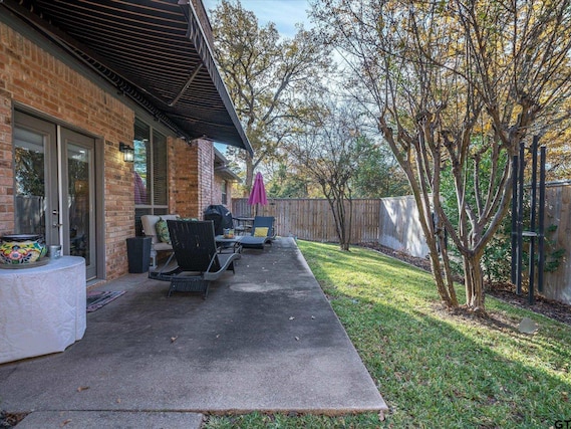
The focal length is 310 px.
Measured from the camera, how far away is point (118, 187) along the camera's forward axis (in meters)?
5.06

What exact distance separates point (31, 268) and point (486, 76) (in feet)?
15.4

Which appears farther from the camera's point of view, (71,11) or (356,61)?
(356,61)

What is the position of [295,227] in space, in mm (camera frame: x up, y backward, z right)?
(-595, -14227, 445)

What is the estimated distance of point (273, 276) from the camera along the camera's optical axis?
532 centimetres

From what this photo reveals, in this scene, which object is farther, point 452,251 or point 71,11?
point 452,251

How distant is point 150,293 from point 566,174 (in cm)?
1165

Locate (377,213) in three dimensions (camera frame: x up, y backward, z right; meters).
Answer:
(0.04, -13.60, 4.00)

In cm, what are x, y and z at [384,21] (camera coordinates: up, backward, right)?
(241, -393, 124)

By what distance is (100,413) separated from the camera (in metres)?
1.80

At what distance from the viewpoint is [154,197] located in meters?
6.72

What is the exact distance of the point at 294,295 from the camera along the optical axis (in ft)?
13.9

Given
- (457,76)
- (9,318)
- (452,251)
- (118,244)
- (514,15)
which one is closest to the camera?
(9,318)

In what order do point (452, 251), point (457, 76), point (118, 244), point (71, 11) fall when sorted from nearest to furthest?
1. point (71, 11)
2. point (457, 76)
3. point (118, 244)
4. point (452, 251)

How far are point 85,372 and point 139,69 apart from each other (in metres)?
3.37

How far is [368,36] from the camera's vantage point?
4.10 meters

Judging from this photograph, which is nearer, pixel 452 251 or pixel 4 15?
pixel 4 15

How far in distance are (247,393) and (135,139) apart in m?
5.52

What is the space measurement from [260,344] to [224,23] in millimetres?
16501

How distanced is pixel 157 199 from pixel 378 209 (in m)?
9.55

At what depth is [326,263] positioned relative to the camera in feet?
23.0

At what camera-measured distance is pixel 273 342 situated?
2809mm
